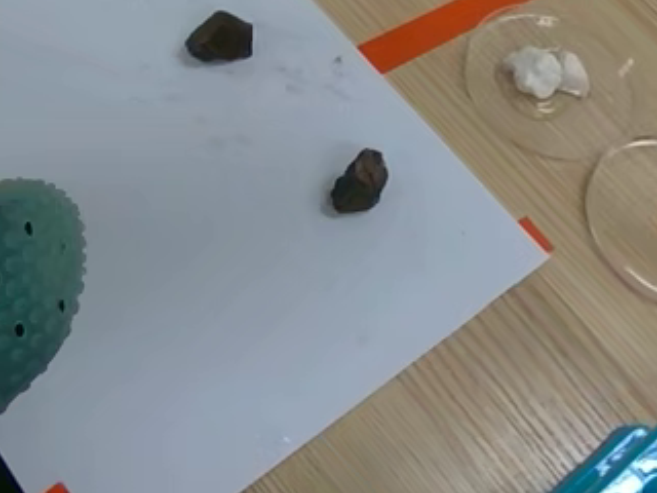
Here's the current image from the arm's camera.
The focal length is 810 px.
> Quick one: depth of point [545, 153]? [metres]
0.368 m
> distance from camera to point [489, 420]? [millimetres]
307 mm
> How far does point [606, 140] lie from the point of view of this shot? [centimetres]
37.6 cm
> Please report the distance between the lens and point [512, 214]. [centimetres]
35.1 cm
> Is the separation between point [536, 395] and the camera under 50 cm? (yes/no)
Yes
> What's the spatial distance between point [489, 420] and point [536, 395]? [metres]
0.023 m
